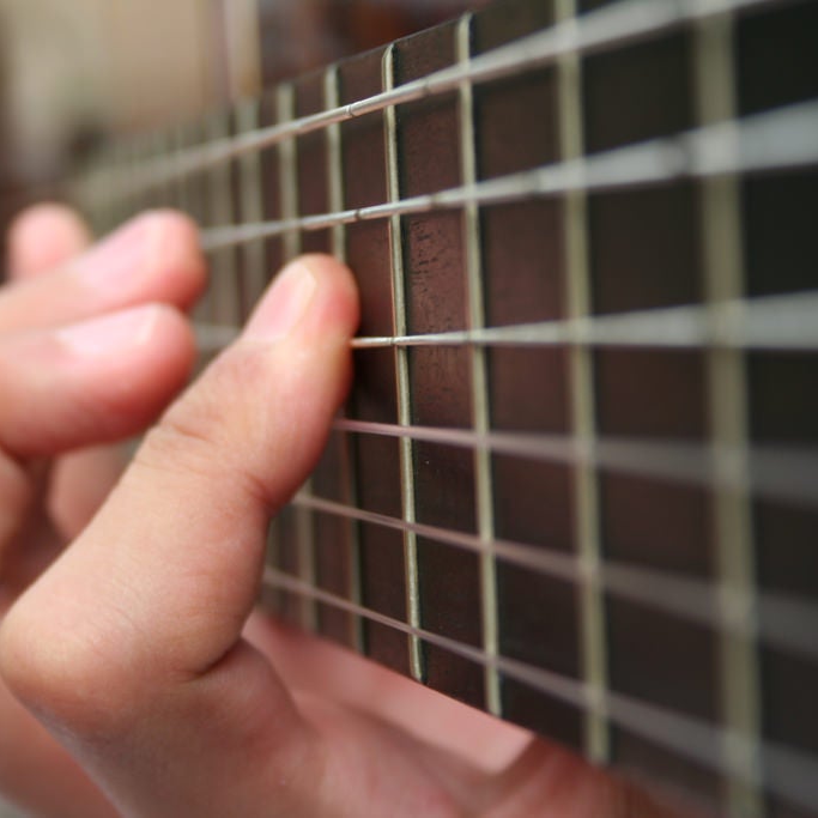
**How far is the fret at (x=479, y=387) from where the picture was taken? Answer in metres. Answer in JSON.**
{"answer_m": 0.124}

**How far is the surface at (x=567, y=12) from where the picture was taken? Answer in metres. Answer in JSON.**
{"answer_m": 0.114}

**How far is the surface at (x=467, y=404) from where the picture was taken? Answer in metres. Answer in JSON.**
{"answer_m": 0.126}

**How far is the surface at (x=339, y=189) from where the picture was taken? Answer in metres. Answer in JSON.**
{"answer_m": 0.142}

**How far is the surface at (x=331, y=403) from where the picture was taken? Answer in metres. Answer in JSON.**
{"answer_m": 0.140}

